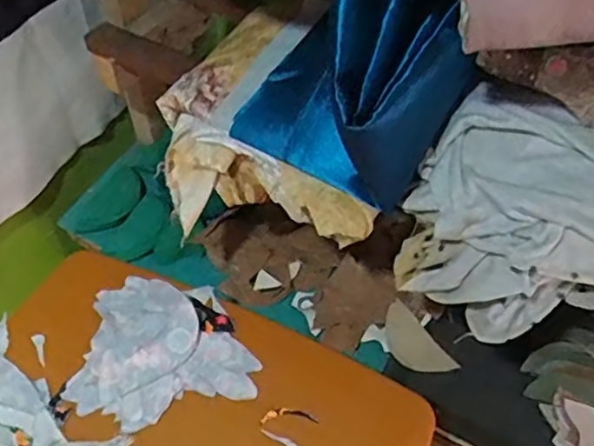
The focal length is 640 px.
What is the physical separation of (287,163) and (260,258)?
273 millimetres

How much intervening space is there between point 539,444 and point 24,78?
78.3 cm

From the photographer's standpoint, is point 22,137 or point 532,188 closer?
point 532,188

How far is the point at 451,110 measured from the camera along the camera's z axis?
578 millimetres

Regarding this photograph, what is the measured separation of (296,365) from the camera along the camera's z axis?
2.323 feet

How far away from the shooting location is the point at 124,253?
0.878 meters

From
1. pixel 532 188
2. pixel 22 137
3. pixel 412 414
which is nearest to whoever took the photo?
pixel 532 188

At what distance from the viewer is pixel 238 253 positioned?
868mm

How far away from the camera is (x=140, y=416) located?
0.643m

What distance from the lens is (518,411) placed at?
2.455 feet

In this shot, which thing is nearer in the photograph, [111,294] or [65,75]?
[111,294]

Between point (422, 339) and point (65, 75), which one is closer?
point (422, 339)

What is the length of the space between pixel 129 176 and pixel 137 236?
0.132 meters

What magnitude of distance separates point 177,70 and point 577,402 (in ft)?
2.015

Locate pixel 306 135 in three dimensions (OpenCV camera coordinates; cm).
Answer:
(0.8, -8.2, 60.6)

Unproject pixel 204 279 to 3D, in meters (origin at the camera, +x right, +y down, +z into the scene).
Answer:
(-0.127, 0.077, 0.874)

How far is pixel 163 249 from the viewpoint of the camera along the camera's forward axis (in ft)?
2.877

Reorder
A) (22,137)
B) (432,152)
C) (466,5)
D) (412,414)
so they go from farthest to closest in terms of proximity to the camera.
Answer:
(22,137)
(412,414)
(432,152)
(466,5)

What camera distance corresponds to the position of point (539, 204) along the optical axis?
0.517 meters

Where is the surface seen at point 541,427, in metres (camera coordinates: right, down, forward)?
(0.279, 0.233, 0.733)

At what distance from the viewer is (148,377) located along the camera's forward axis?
0.660m

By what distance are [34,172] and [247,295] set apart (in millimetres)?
359

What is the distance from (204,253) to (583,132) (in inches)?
19.93
